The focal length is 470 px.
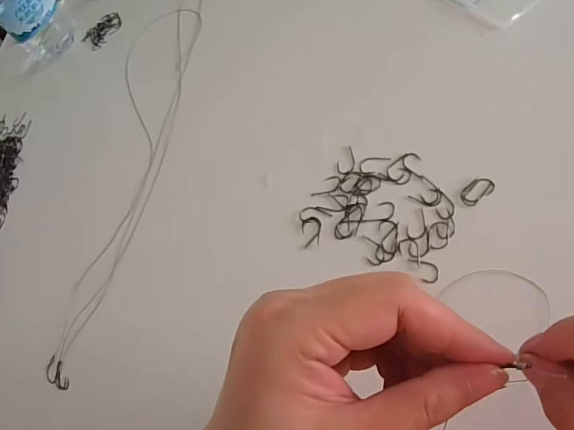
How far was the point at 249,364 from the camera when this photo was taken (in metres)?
0.15

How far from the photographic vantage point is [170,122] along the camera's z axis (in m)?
0.39

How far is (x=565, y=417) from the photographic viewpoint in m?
0.13

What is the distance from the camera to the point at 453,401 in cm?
13.9

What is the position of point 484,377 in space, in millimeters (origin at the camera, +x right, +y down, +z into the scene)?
(64, 54, 139)

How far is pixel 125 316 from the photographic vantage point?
334 millimetres

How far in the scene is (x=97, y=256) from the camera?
36.0cm

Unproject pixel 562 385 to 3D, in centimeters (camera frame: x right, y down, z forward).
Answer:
(9.5, 5.9, 13.6)

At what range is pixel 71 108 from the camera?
43.3 centimetres

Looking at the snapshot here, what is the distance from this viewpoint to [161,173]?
37.0 cm

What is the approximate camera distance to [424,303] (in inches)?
5.70
